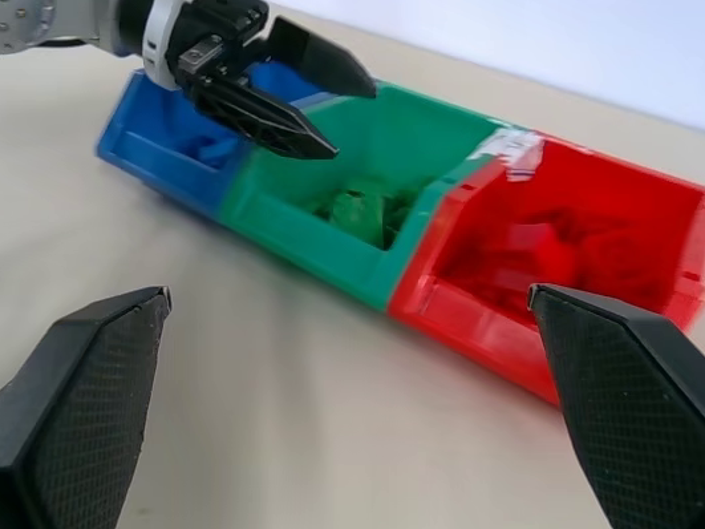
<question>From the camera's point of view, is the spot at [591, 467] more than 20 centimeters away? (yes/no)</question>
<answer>No</answer>
